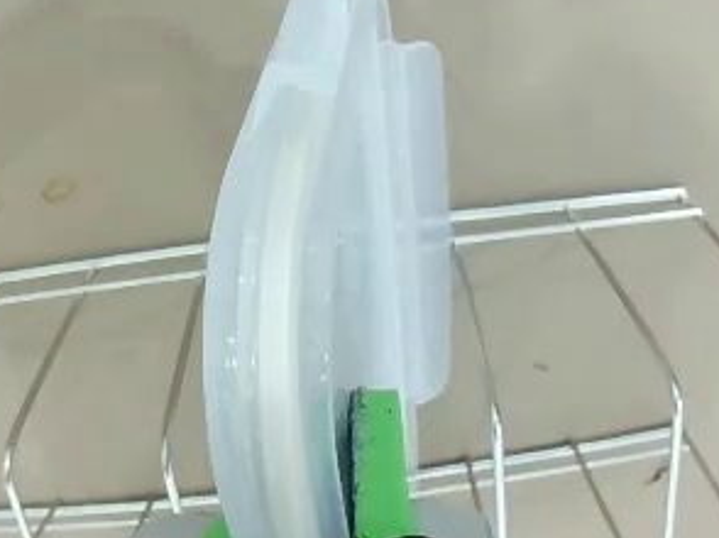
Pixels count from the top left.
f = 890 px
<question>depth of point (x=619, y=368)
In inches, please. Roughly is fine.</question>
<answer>11 inches</answer>
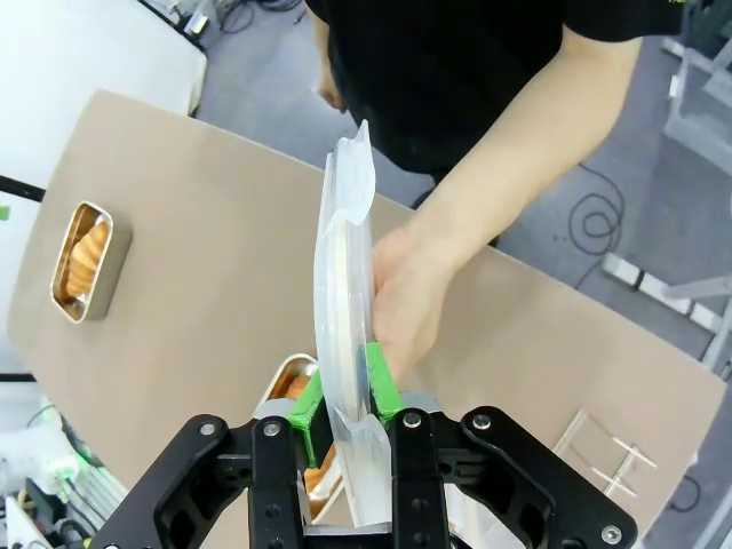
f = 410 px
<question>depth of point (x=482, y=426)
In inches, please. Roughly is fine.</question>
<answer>4 inches</answer>
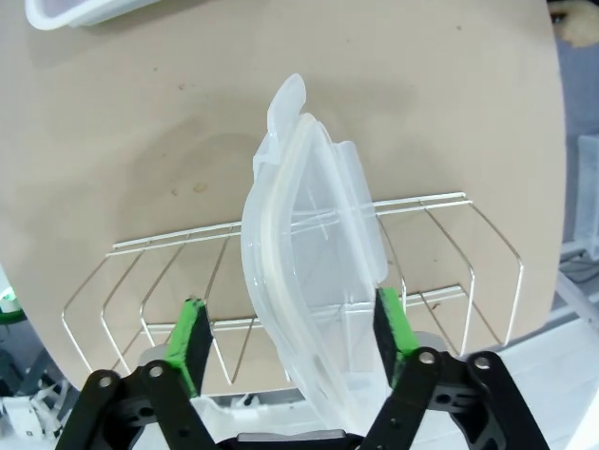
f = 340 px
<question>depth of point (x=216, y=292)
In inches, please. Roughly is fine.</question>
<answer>12 inches</answer>
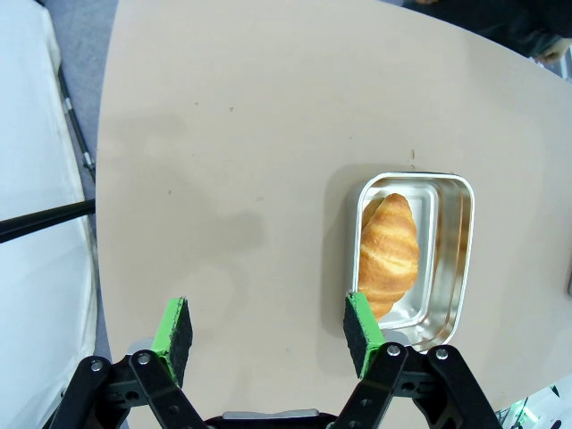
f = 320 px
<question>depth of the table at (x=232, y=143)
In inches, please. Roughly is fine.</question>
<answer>11 inches</answer>
